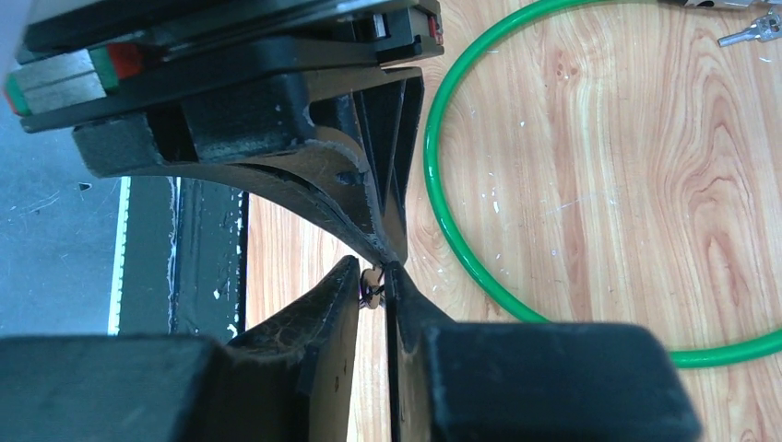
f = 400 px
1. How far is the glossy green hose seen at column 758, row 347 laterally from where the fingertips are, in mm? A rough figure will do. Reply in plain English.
244 mm to the right to line up with the glossy green hose seen at column 758, row 347.
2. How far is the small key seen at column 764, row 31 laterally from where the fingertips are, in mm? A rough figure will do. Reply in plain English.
281 mm to the right to line up with the small key seen at column 764, row 31.
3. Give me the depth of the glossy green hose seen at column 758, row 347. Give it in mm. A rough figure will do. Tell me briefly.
It's about 251 mm away.
